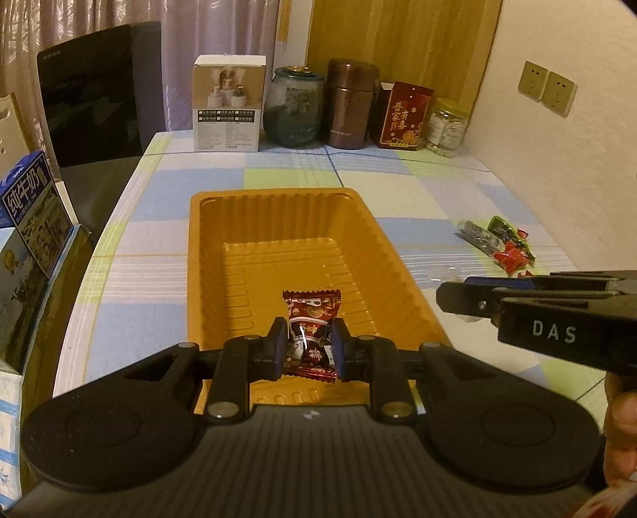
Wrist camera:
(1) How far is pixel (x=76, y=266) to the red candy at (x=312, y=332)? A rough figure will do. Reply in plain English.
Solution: The direct distance between pixel (x=76, y=266) and the red candy at (x=312, y=332) works out to 90cm.
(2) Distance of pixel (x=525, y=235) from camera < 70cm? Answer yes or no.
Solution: Yes.
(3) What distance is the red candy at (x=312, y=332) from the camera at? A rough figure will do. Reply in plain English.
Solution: The red candy at (x=312, y=332) sits 15cm from the camera.
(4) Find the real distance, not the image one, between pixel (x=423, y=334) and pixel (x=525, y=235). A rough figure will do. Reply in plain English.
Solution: A string stretched from pixel (x=423, y=334) to pixel (x=525, y=235) would measure 38cm.
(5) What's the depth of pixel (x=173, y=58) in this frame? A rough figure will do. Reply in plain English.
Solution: Pixel (x=173, y=58) is at a depth of 110cm.
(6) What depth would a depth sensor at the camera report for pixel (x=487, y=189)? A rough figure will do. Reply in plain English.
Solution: From the viewpoint of this photo, pixel (x=487, y=189) is 61cm away.
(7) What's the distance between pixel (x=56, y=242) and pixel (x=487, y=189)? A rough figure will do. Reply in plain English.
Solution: The 3D distance between pixel (x=56, y=242) and pixel (x=487, y=189) comes to 114cm.
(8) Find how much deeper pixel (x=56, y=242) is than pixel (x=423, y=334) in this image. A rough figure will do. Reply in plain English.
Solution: The extra depth of pixel (x=56, y=242) over pixel (x=423, y=334) is 36cm.
